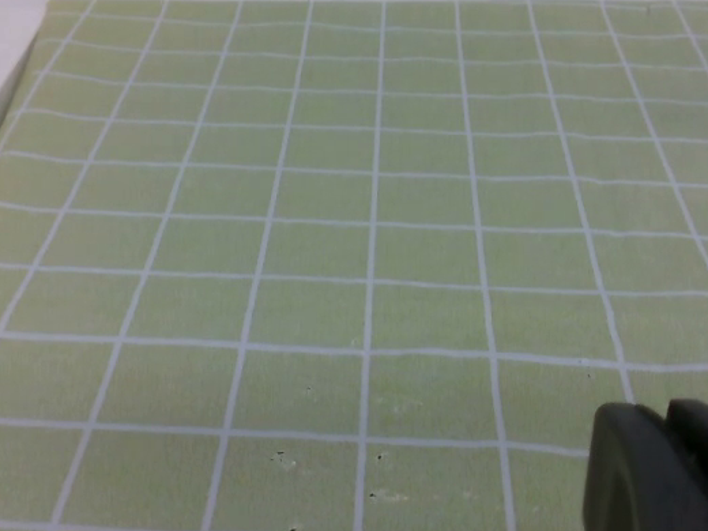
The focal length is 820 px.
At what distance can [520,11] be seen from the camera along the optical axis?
55.1cm

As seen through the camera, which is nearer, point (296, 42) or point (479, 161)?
point (479, 161)

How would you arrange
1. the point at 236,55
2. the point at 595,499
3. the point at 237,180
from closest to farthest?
the point at 595,499
the point at 237,180
the point at 236,55

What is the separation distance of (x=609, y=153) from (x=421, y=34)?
0.510ft

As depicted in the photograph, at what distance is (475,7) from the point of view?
55.4 cm

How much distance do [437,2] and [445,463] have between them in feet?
1.211

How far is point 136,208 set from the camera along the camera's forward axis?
1.234 ft

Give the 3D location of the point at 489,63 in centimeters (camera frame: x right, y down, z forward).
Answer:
(8.1, -12.1, 49.7)

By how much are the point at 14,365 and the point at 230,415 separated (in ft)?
0.273

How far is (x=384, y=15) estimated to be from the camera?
541 millimetres

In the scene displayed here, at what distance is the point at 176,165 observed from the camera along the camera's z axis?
40.4cm

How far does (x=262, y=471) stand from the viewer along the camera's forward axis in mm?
275

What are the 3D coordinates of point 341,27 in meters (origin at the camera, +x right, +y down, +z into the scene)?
(-0.008, -0.151, 0.525)

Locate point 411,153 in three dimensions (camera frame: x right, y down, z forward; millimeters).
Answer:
(30, -58, 423)

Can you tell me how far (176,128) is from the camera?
42.8 cm

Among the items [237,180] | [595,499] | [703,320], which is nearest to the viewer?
[595,499]

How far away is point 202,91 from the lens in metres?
0.458

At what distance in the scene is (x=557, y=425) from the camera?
29.8 centimetres

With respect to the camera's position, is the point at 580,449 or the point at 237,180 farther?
the point at 237,180

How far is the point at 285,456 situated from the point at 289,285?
8.6 cm

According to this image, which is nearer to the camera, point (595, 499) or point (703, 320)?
point (595, 499)

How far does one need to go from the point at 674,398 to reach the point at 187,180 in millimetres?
233

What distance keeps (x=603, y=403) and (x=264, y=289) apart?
0.455 feet
